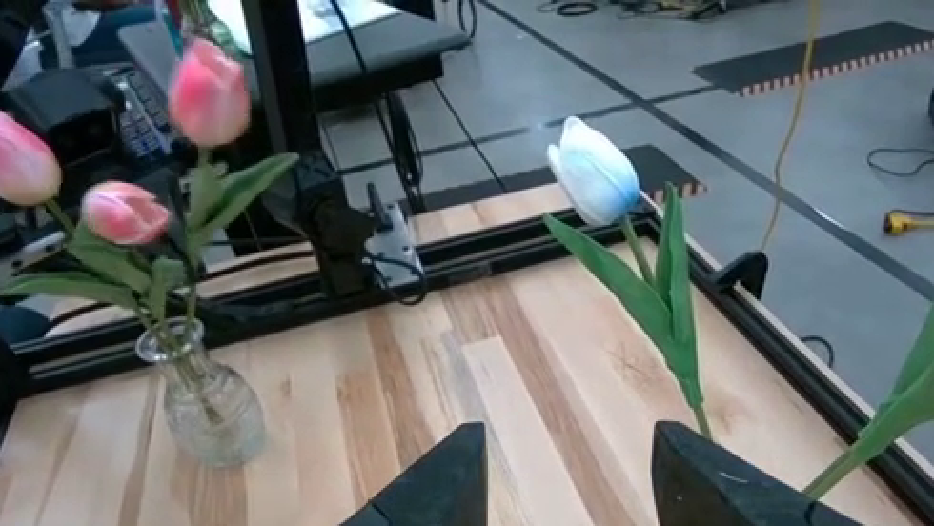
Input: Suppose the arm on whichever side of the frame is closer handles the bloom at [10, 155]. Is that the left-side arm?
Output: Yes.
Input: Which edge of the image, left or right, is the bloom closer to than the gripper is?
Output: Left.
